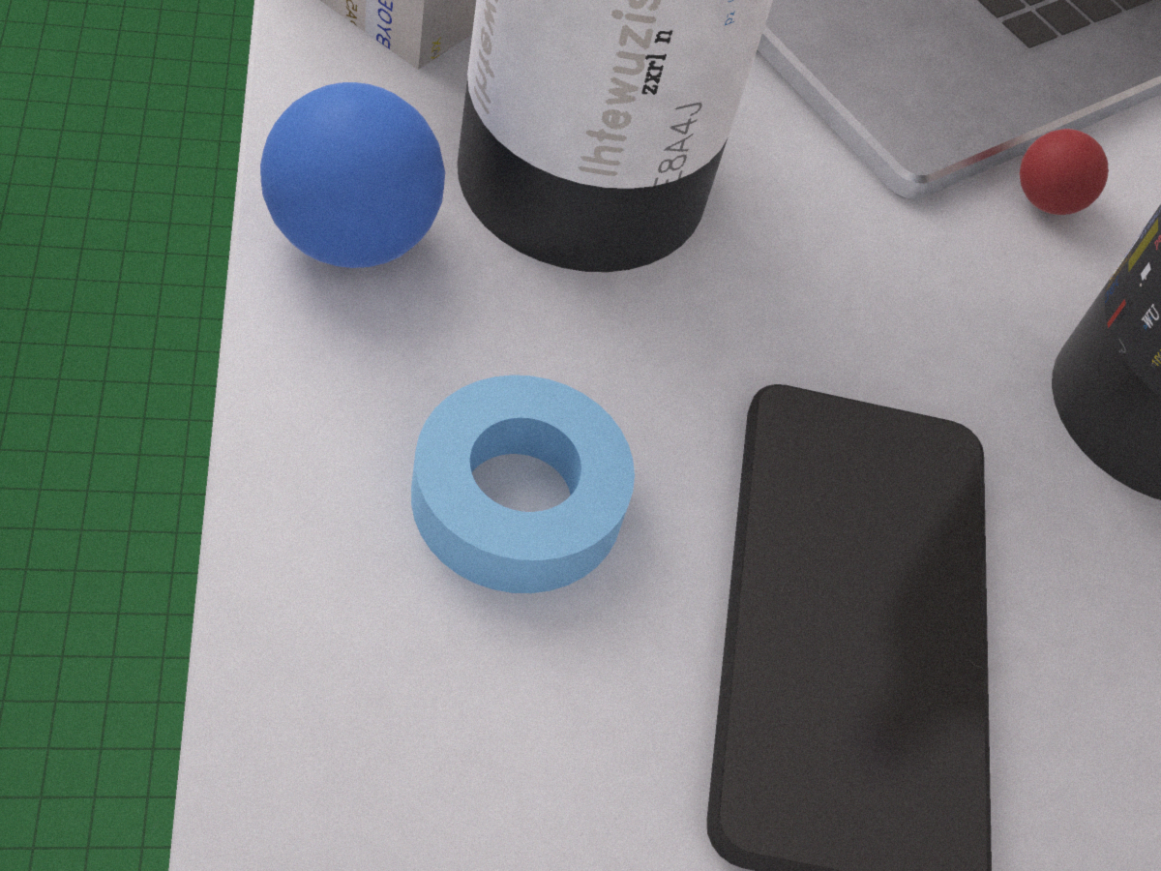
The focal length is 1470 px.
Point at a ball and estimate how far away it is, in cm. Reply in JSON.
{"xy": [1063, 171], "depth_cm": 51.5}
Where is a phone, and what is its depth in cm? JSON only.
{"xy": [854, 644], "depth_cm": 41.2}
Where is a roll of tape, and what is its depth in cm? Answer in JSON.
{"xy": [496, 530], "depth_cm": 40.3}
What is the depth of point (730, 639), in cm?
40.8
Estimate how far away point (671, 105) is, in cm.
42.9
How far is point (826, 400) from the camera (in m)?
0.461
